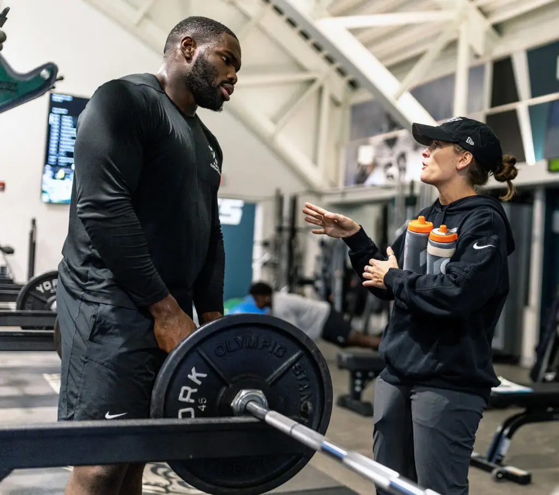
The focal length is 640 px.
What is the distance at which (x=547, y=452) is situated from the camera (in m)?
3.66

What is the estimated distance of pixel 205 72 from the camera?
4.75ft

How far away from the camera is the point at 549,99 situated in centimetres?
652

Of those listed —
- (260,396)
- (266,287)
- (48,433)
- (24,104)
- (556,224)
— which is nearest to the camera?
(48,433)

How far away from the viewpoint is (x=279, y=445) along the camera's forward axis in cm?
124

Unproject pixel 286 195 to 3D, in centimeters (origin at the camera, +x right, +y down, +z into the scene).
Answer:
(10, -80, 968)

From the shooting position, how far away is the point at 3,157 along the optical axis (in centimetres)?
183

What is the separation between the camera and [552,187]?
672 centimetres

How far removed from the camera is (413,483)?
0.94 metres

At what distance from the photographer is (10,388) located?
4.08 meters

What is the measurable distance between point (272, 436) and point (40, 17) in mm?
1258

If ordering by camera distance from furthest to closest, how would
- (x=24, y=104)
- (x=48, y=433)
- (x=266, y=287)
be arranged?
(x=266, y=287) → (x=24, y=104) → (x=48, y=433)

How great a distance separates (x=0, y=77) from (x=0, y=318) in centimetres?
191

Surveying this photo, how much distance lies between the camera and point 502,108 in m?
7.02

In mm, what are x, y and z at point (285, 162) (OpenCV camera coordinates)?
(87, -1282, 9648)

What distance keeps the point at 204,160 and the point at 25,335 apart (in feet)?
6.47

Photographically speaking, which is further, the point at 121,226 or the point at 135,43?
the point at 135,43

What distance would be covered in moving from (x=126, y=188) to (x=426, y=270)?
76cm

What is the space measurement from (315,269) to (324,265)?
0.43 metres

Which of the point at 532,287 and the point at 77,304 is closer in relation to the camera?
the point at 77,304

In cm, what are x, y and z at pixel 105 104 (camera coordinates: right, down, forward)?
(-35, -29, 129)

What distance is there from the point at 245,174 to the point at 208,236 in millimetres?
7653

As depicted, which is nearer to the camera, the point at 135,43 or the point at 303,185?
the point at 135,43
